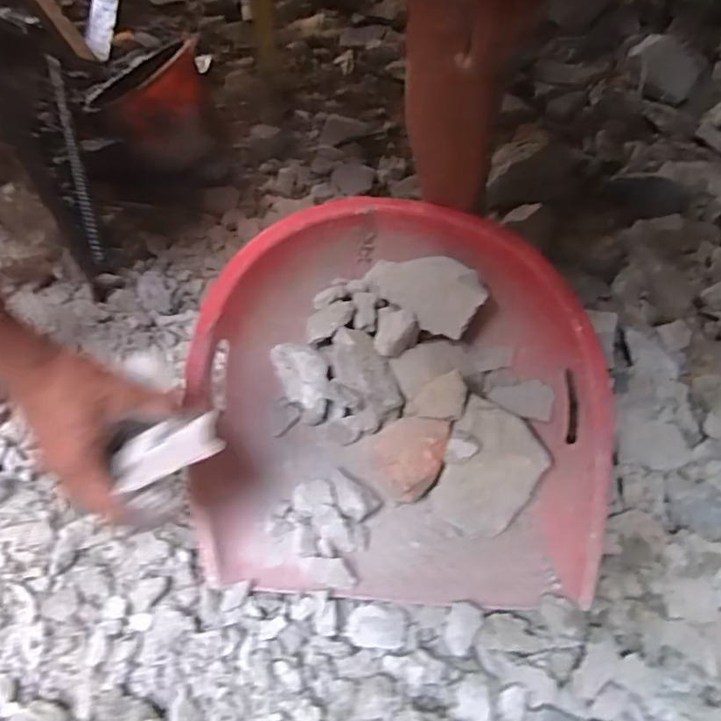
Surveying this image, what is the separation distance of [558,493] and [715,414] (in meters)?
0.33

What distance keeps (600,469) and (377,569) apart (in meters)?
0.25

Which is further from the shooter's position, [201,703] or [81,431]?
[201,703]

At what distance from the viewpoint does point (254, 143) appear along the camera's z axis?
1.18 meters

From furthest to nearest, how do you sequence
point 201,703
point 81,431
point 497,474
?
point 497,474 → point 201,703 → point 81,431

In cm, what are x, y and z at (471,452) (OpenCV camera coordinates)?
(11.2, 9.4, 57.9)

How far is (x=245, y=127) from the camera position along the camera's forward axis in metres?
1.20

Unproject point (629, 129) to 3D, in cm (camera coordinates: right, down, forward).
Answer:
(56.9, -49.0, 120.4)

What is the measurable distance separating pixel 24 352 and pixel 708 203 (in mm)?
1137

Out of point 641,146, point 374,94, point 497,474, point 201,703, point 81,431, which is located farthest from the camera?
point 374,94

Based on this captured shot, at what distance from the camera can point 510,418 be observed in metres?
0.59

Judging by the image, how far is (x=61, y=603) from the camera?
484mm

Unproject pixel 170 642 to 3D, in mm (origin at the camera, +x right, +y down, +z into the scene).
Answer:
(-157, 233, 472)

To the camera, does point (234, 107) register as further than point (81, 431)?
Yes

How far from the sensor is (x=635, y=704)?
0.52 metres

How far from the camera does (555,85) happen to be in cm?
129.6

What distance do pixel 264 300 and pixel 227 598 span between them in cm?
31.1

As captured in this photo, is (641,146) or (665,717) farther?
(641,146)

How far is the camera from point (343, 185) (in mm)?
1076

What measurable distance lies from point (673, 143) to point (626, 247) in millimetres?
365

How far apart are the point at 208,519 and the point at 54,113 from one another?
3.437ft

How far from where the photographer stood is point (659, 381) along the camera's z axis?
0.81 meters

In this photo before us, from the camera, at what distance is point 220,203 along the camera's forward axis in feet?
3.44
